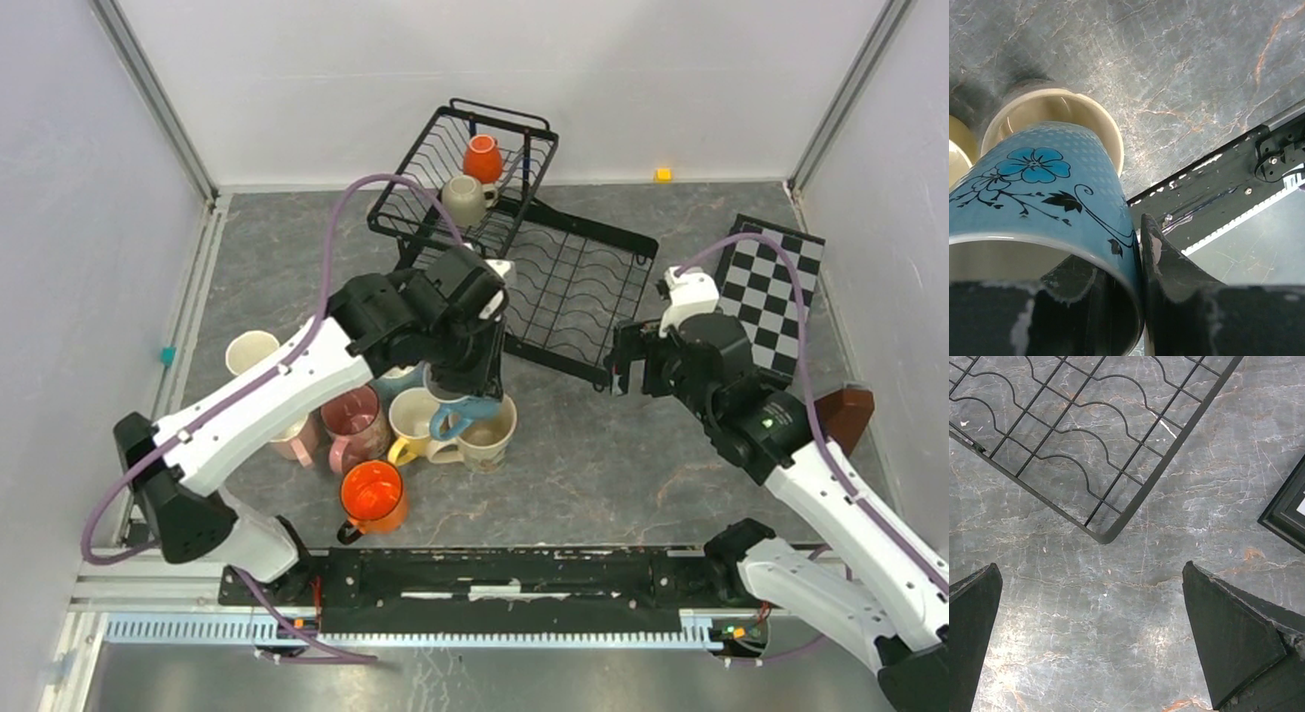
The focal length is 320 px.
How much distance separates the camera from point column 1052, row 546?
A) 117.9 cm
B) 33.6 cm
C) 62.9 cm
B)

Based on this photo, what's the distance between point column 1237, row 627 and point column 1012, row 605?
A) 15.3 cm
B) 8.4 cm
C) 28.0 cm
C)

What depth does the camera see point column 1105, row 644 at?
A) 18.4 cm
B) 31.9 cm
B)

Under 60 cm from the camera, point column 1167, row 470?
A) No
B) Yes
B)

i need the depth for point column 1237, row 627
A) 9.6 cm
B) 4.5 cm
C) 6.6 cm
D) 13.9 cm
A)

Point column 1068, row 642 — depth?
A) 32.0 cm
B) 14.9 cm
A)

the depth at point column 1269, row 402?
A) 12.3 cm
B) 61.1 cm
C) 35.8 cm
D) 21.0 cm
C)

